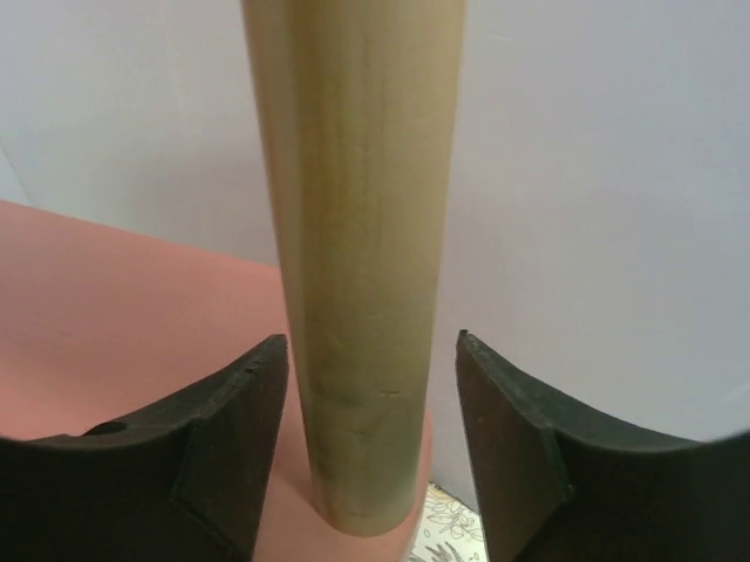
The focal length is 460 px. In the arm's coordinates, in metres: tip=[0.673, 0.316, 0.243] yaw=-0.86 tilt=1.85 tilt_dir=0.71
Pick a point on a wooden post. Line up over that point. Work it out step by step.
Wooden post: pixel (355, 76)
Spot straight below the gripper: (370, 394)
Offset right in the picture ≈ -0.002 m
Offset up in the picture ≈ -0.050 m (as if seen from straight overhead; perspective puts the point's pixel above the landing spot)
Picture right, in the arm's axes = (cos(yaw), sin(yaw)) = (cos(-0.86), sin(-0.86)) = (0.652, -0.758)
Picture up, in the arm's axes = (-sin(yaw), cos(yaw)) = (0.758, 0.652)
Move = offset right · picture right + offset up · picture up = -0.002 · (0.652, -0.758) + (-0.050) · (0.758, 0.652) = (-0.039, -0.031) m
Goal = tip + move = (0.673, 0.316) + (-0.039, -0.031) = (0.634, 0.285) m
Length of the move = √((-0.039)² + (-0.031)²) = 0.050 m
Lined up before moving (within 0.02 m)? 0.050 ≥ 0.02, so no
